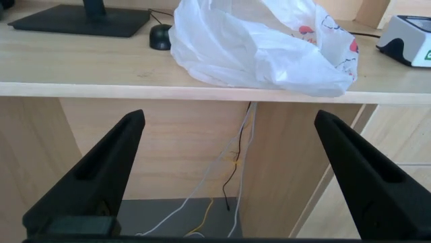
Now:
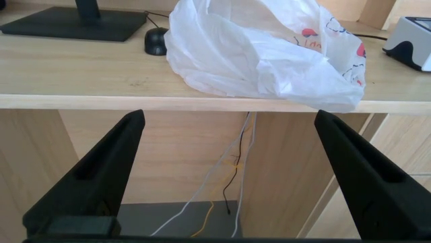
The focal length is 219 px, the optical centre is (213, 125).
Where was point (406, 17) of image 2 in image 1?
[398, 16]
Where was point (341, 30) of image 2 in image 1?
[336, 27]
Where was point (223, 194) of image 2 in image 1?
[223, 191]
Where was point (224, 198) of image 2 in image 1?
[224, 195]
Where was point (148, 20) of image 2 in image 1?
[152, 17]
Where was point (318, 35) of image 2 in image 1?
[314, 32]
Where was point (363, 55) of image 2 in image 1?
[356, 50]
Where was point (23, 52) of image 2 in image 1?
[34, 46]
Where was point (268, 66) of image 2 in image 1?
[265, 55]
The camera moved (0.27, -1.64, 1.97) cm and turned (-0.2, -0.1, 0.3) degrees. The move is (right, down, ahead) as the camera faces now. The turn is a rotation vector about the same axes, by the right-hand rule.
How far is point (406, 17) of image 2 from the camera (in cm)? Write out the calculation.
In image 1: (398, 16)
Lens distortion: too large to triangulate
Depth by eye ≈ 39.1 cm
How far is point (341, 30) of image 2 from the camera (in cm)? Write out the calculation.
In image 1: (336, 27)
Lens distortion: small
Corrected for the turn = (336, 27) rotated by (0.2, 0.1, -0.3) degrees = (336, 25)
Parallax in x = 336 − 341 = -5 px, too small to triangulate
Depth by eye ≈ 35.2 cm
